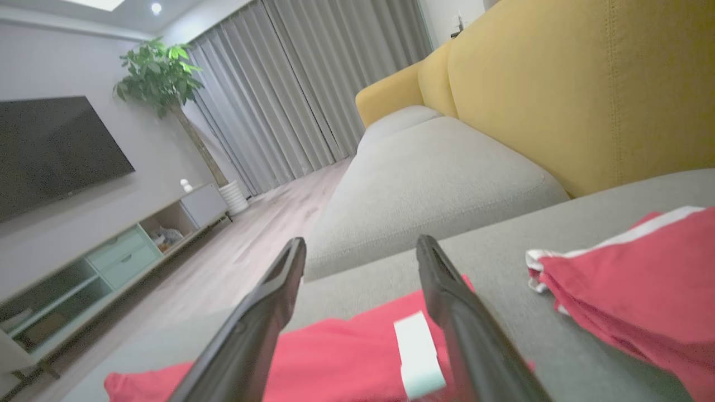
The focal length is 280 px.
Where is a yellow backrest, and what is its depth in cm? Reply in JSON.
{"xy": [586, 84], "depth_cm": 40.7}
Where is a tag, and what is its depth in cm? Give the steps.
Location: (418, 352)
Edges: (401, 360), (436, 349)
Apparent size = √((436 − 401)² + (360 − 349)²) = 37 px
Physical size ≈ 2.5 cm
Depth = focal length × physical size / apparent size = 280 × 2.5 / 37 = 18.9 cm
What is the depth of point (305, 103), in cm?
342.1
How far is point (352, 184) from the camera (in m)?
0.865
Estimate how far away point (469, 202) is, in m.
0.504
